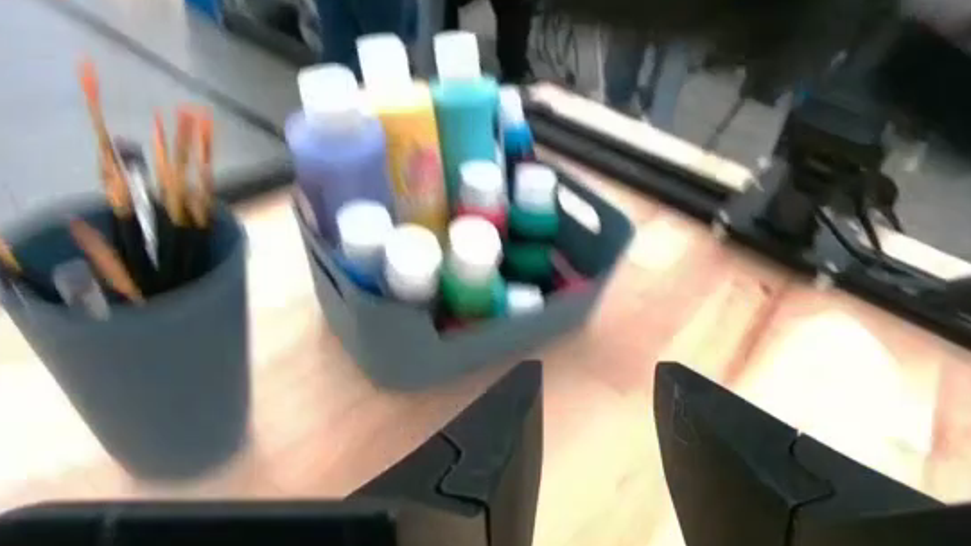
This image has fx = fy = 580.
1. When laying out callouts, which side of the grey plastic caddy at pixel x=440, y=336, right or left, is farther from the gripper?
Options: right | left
left
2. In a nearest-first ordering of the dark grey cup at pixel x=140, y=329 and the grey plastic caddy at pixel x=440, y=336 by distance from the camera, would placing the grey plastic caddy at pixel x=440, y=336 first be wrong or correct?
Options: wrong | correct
wrong
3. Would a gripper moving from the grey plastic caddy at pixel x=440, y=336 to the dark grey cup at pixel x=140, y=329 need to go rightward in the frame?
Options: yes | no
no
